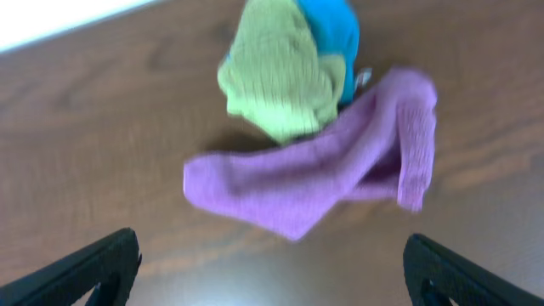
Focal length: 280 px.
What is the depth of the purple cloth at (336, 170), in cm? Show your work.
Real size ≈ 20.0 cm
Opposite edges: (233, 217), (435, 126)
Size in the image = √((435 - 233)² + (217 - 126)²) = 222 px
Distance = focal length · real size / size in the image = 280 · 20.0 / 222 = 25.2 cm
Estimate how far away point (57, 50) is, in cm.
37.1
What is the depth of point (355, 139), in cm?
26.9
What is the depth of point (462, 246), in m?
0.284
